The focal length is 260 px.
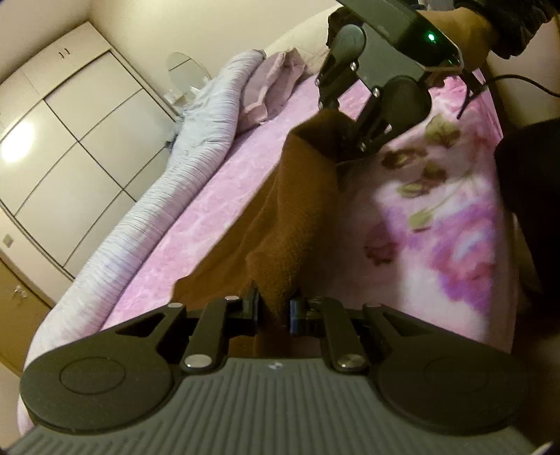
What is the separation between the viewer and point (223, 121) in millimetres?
1154

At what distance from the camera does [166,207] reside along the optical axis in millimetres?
944

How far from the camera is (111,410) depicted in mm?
43

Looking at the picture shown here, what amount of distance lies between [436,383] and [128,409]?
0.07 meters

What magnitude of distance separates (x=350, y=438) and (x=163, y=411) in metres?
0.04

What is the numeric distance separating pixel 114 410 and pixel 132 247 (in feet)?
3.05

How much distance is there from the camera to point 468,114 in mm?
234

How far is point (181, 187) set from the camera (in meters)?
0.99

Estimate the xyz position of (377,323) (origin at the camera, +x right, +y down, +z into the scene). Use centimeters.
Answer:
(3.7, 2.9, 8.4)

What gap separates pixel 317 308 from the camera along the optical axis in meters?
0.11

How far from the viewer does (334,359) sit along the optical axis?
0.07 meters

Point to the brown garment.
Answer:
(280, 224)

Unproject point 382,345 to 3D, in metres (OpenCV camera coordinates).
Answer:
(0.035, 0.033, 0.074)

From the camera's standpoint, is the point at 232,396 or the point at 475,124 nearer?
the point at 232,396

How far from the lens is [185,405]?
0.161 feet

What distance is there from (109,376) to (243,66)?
1.50m

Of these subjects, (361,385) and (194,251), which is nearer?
(361,385)

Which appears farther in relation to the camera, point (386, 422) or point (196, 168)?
point (196, 168)
